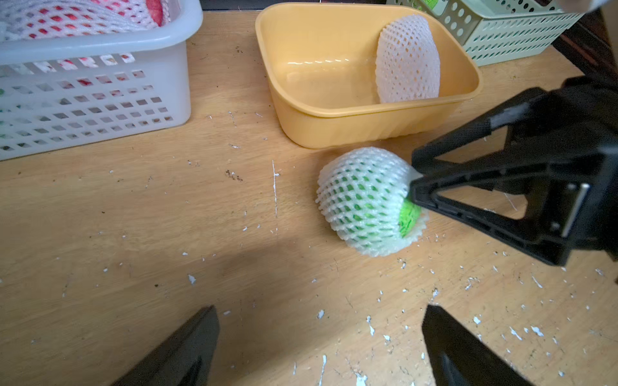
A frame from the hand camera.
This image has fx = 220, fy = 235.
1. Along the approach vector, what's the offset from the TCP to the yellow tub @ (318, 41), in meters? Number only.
0.267
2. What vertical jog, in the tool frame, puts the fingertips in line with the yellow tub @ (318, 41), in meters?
0.128 up
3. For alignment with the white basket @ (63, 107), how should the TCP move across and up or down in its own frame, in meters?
0.182 left, then 0.071 up
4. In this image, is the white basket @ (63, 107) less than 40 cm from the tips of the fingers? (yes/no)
Yes
